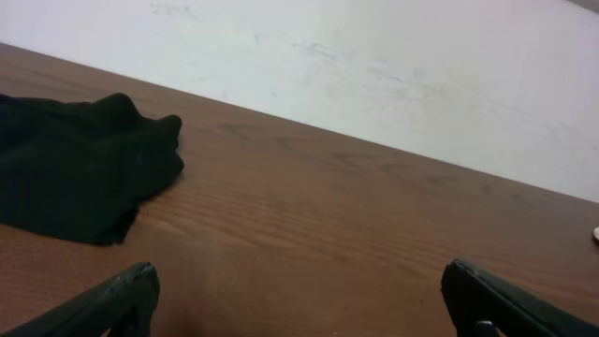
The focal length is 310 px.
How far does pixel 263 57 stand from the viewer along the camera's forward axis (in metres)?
0.547

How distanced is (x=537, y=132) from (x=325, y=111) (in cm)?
48.4

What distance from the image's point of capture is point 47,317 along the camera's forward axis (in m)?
0.060

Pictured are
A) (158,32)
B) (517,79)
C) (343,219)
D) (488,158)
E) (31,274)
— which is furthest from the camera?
(488,158)

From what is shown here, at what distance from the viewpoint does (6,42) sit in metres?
0.509

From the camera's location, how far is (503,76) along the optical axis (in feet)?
1.957

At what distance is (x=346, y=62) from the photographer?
56.2 centimetres

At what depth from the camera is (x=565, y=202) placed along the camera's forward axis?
2.346ft

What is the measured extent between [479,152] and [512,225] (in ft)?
0.700

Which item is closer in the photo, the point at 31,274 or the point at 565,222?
the point at 31,274

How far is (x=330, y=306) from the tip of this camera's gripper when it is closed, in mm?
212

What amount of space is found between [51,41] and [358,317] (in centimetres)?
64.1

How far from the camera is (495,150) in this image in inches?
27.21

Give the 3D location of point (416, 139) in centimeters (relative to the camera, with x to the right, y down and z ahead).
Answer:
(24.8, -6.6, 66.2)

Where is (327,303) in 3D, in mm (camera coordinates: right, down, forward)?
(23, 126, 284)

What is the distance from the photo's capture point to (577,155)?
2.343 ft

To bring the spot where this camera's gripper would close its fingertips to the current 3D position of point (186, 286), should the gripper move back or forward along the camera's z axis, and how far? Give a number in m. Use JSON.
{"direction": "forward", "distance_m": 0.160}

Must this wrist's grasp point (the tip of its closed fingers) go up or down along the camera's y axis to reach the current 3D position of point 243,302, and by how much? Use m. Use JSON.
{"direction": "down", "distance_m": 0.081}

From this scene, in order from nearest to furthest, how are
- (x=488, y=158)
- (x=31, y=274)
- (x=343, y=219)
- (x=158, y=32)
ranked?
(x=31, y=274) < (x=343, y=219) < (x=158, y=32) < (x=488, y=158)

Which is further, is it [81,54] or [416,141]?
[416,141]

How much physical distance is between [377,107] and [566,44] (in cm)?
36.9

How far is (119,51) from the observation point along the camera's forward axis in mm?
527

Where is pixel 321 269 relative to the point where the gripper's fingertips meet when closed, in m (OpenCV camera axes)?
(0.021, 0.071, 0.222)

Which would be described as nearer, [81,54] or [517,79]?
[81,54]

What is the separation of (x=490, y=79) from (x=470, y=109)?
6.7 centimetres

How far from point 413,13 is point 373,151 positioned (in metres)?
0.256

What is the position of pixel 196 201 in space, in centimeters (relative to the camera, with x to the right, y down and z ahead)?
(-12.0, 3.7, 34.3)
